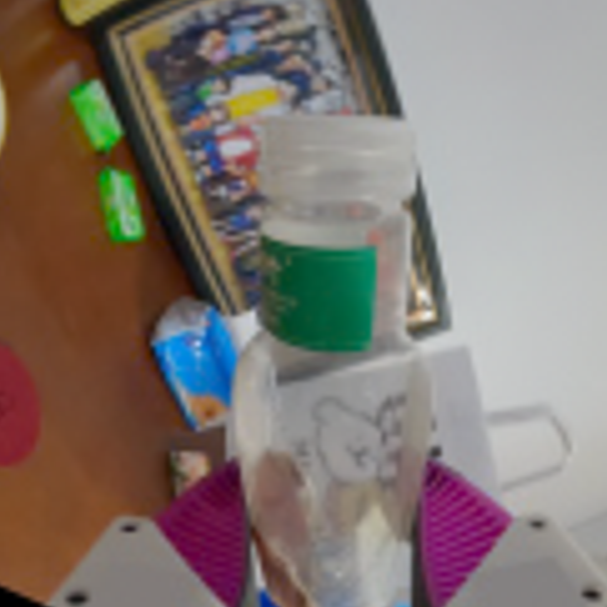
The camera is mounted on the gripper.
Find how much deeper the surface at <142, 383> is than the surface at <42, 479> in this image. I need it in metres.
0.194 meters
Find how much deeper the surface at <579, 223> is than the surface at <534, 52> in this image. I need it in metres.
0.137 meters
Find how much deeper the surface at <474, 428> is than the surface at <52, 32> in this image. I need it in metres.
0.163 meters
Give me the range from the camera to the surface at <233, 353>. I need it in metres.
0.550 meters
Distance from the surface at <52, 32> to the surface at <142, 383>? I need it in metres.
0.459 meters
